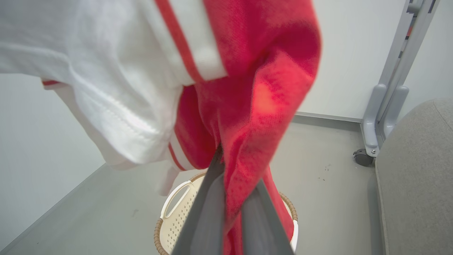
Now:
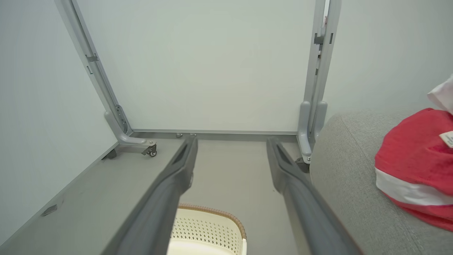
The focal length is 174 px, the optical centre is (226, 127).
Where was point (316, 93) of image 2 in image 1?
[396, 77]
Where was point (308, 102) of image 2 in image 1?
[384, 86]
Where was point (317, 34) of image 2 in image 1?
[412, 1]
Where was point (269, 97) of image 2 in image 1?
[335, 75]
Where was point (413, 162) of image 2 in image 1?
out of view
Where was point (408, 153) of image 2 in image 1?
out of view
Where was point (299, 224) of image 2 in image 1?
on the gripper
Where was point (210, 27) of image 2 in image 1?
out of view
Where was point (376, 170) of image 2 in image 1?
out of view
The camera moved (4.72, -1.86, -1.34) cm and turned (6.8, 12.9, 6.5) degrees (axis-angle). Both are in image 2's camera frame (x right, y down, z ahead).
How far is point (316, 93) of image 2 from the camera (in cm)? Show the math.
Same point in image 1: (396, 77)
Lens distortion: too large to triangulate
Estimated depth ≈ 71.3 cm
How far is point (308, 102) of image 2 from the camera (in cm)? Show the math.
Same point in image 1: (384, 86)
Lens distortion: too large to triangulate
Estimated depth ≈ 73.1 cm
